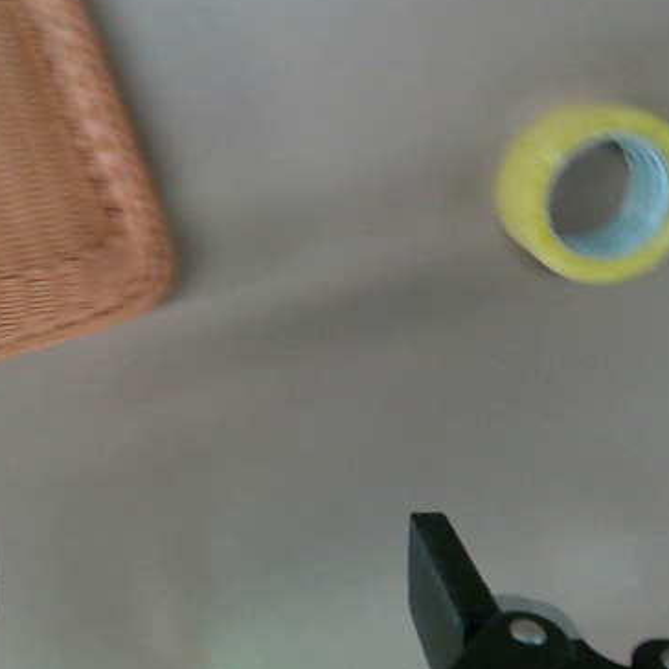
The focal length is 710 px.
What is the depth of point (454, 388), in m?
0.529
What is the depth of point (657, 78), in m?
0.466
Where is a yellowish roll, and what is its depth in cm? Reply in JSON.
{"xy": [627, 247], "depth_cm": 46.3}
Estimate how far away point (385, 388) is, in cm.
52.8
